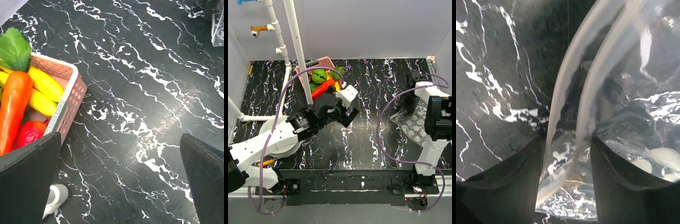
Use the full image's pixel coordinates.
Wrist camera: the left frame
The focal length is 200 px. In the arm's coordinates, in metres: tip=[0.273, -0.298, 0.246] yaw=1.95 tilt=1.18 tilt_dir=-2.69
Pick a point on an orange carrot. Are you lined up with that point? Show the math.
Orange carrot: at (13, 107)
Where the gripper would land if it went straight down: (145, 160)
Error right in the picture ≈ -0.214 m
Error up in the picture ≈ 0.084 m
Picture right, in the arm's axes = (cos(yaw), sin(yaw)) = (cos(1.95), sin(1.95)) = (-0.370, 0.929)
Picture up, in the arm's axes = (-sin(yaw), cos(yaw)) = (-0.929, -0.370)
Move = error right × picture right + error up × picture up = -0.214 × (-0.370, 0.929) + 0.084 × (-0.929, -0.370) = (0.001, -0.230) m
New position = tip + move = (0.273, -0.298) + (0.001, -0.230) = (0.274, -0.528) m
Length of the move = √(0.001² + (-0.230)²) = 0.230 m
Lined up (within 0.02 m)? 0.230 ≥ 0.02, so no
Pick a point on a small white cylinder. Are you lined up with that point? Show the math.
Small white cylinder: at (54, 196)
Where the gripper would land if it went straight down: (145, 160)
Error right in the picture ≈ -0.148 m
Error up in the picture ≈ -0.060 m
Picture right, in the arm's axes = (cos(yaw), sin(yaw)) = (cos(1.95), sin(1.95)) = (-0.370, 0.929)
Picture up, in the arm's axes = (-sin(yaw), cos(yaw)) = (-0.929, -0.370)
Move = error right × picture right + error up × picture up = -0.148 × (-0.370, 0.929) + (-0.060) × (-0.929, -0.370) = (0.110, -0.115) m
New position = tip + move = (0.273, -0.298) + (0.110, -0.115) = (0.383, -0.413) m
Length of the move = √(0.110² + (-0.115)²) = 0.159 m
Lined up (within 0.02 m)? 0.159 ≥ 0.02, so no
